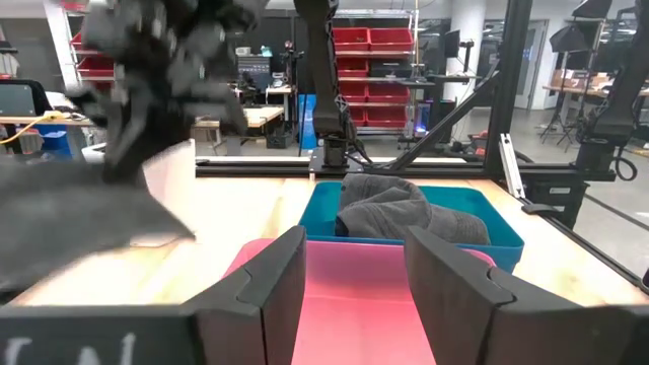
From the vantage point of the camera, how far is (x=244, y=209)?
1.964 ft

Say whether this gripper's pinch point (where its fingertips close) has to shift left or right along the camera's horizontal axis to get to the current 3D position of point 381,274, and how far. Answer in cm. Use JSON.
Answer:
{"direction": "right", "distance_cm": 4.8}

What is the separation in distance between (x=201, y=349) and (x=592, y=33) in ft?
15.497

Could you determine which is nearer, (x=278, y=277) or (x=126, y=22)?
(x=278, y=277)

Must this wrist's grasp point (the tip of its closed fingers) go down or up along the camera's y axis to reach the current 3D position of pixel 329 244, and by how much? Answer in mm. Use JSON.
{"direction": "down", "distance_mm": 43}

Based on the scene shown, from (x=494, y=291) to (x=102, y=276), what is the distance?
1.498 ft

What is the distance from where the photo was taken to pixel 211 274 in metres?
0.402

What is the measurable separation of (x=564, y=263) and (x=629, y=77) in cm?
50.0

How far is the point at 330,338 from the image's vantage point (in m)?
0.304

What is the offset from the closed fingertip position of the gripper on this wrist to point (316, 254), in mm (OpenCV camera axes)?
(-21, 55, 243)

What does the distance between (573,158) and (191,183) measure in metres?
0.874

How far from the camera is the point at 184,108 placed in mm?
274

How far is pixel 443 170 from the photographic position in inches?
30.94

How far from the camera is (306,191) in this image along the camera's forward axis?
2.235ft

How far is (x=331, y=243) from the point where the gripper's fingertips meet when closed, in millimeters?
238

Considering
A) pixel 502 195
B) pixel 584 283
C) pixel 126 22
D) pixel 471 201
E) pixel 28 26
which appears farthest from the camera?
pixel 28 26

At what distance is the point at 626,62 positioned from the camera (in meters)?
0.662

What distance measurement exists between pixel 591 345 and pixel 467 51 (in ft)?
12.958

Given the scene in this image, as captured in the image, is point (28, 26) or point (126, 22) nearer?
point (126, 22)

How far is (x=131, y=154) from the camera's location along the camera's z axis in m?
0.252

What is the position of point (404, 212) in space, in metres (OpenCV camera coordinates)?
(0.089, 0.030, 0.380)

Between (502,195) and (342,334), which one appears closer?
(342,334)

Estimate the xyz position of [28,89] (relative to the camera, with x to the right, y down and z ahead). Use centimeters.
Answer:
(-177.8, -57.4, 193.6)

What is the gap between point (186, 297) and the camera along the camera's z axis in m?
0.359

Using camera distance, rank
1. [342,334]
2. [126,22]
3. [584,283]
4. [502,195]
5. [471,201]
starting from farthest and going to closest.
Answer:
1. [502,195]
2. [471,201]
3. [584,283]
4. [342,334]
5. [126,22]

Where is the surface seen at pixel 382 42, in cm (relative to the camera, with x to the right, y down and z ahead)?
(63.2, -164.3, 373.1)

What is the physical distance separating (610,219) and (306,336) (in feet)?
9.505
